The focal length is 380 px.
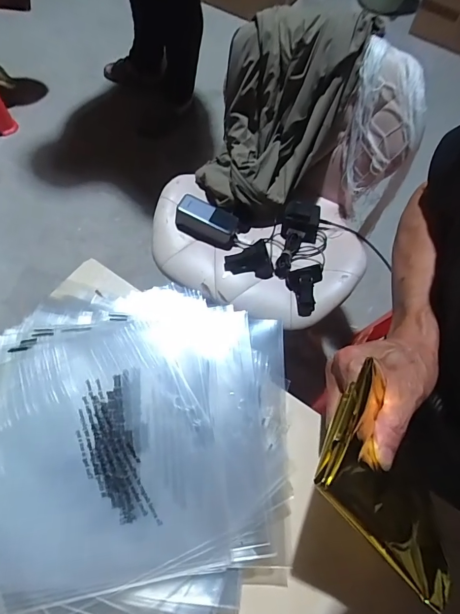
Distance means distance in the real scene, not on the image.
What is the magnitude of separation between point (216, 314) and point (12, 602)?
261 millimetres

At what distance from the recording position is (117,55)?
1.92m

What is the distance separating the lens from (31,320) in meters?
0.36

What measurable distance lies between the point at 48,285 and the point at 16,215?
1.029 ft

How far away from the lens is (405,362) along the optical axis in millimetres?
318

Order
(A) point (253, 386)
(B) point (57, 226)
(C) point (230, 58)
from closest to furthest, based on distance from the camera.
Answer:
(A) point (253, 386) → (C) point (230, 58) → (B) point (57, 226)

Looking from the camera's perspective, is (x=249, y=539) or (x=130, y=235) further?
(x=130, y=235)

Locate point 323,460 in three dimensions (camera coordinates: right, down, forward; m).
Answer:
(0.060, 0.099, 0.246)

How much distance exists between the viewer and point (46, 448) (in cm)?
31.3

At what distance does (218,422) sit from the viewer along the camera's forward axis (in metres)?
0.33

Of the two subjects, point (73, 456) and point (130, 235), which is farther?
point (130, 235)

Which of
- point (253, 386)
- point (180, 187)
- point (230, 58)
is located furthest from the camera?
point (180, 187)

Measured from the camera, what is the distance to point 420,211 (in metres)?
0.45

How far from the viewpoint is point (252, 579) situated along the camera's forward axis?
30.3 cm

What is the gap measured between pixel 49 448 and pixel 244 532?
17.0cm

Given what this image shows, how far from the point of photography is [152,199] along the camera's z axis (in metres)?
1.49

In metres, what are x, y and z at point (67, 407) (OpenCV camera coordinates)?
(-0.139, 0.085, 0.326)

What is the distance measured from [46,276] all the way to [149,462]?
1213mm

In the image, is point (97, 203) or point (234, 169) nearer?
point (234, 169)

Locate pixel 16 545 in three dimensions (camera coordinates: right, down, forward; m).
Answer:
(-0.157, 0.176, 0.281)

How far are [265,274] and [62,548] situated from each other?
24.38 inches

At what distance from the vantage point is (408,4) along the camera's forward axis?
1871 millimetres

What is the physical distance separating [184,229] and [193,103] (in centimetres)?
103.4
